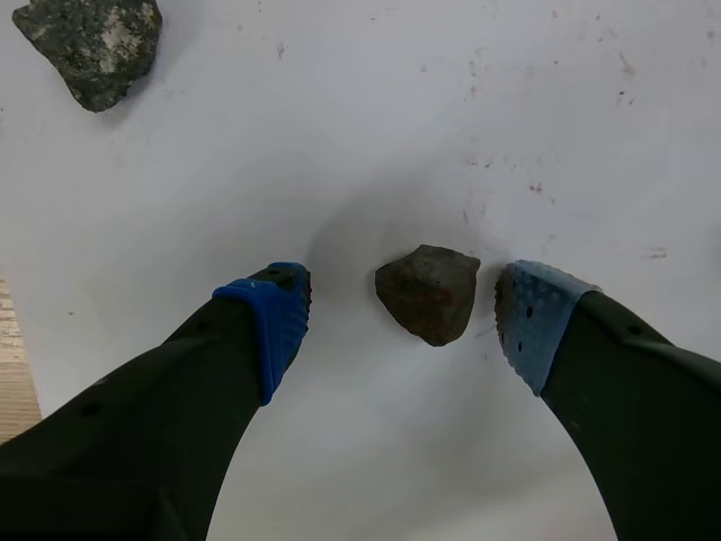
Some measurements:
depth reading for the brown mineral near (430,291) ... 100 mm
the brown mineral near (430,291) measured width ... 24 mm
the white paper near (587,124) to the grey speckled mineral near (90,44) straight line ... 106 mm
